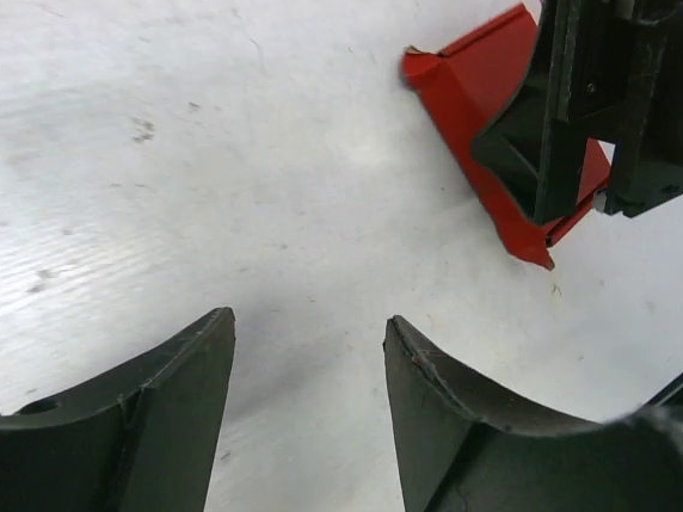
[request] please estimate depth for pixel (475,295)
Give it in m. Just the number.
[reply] 0.281
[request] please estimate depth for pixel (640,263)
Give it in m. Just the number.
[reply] 0.353
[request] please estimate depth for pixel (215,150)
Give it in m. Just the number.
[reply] 0.224
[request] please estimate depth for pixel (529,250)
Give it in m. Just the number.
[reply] 0.287
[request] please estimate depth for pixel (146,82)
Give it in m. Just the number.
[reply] 0.214
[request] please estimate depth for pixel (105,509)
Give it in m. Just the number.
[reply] 0.065
